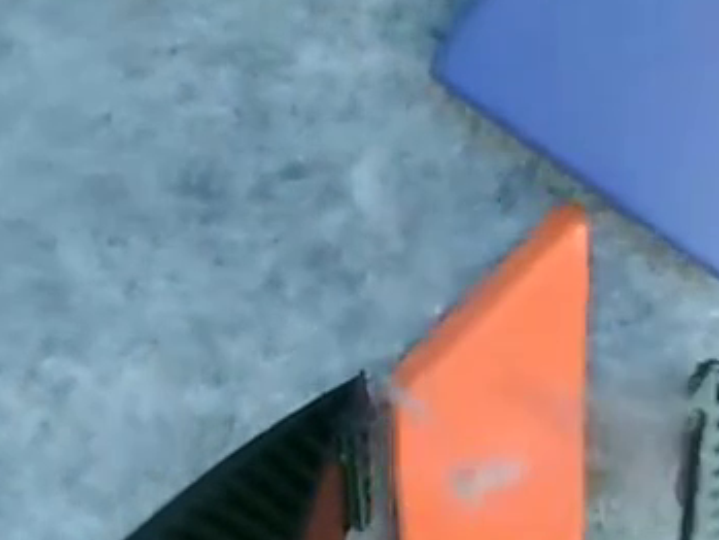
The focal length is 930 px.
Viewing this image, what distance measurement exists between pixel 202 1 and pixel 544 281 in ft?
0.16

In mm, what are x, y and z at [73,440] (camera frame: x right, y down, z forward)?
(-39, 23, 132)

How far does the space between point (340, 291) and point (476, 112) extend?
0.03 metres

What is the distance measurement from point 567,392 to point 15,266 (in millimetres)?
71

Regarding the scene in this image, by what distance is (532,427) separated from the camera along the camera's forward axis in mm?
116

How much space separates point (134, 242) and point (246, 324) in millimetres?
17

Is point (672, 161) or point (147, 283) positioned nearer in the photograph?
point (672, 161)

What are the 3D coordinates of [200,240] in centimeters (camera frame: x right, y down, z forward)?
(-1.9, -0.4, 11.6)

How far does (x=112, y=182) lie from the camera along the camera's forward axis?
11.4 centimetres

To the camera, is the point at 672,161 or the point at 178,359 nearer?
the point at 672,161

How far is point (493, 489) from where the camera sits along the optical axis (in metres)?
0.12

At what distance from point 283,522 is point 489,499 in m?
0.03

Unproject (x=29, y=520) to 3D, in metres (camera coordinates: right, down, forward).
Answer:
(-0.048, 0.036, 0.139)

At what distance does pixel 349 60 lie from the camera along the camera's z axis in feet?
0.34

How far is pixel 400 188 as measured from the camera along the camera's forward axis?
0.11 meters

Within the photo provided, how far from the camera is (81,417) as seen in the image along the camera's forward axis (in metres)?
0.13

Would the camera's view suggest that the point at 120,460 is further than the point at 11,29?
Yes

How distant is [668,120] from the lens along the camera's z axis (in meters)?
0.10

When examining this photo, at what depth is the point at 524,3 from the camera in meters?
0.09

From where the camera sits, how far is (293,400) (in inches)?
4.98
